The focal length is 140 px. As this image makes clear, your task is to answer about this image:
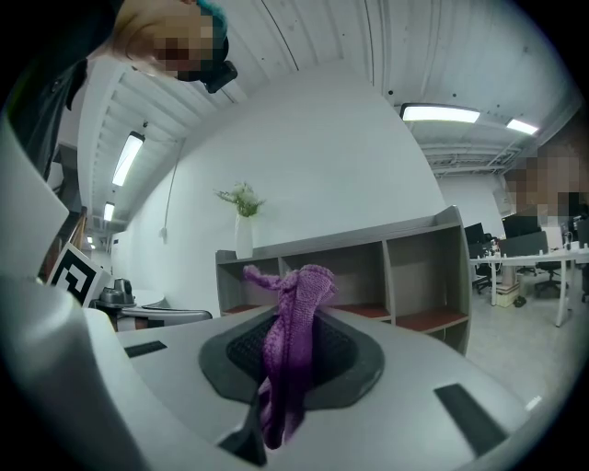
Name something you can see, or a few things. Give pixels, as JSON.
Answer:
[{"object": "cloth", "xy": [289, 354]}]

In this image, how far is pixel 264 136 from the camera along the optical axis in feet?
2.445

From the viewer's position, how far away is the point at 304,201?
23.16 inches

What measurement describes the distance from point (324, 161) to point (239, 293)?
0.739 m

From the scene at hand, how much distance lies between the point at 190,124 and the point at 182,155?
421mm

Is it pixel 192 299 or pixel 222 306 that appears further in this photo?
pixel 192 299

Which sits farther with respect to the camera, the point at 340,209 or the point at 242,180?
the point at 242,180

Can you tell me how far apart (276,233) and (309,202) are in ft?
0.642

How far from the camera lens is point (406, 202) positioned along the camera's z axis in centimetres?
44.3

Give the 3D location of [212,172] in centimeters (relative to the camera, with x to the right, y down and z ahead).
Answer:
(-60.8, -46.2, 87.2)

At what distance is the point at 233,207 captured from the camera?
730 mm

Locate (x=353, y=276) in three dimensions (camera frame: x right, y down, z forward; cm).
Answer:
(21.0, 14.6, 47.1)

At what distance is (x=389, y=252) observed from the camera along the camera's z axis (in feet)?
1.420

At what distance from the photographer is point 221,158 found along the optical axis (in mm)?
862

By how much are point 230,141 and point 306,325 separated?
1208 millimetres

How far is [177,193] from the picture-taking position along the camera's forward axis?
104.7 cm

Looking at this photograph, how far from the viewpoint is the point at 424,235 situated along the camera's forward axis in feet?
1.284
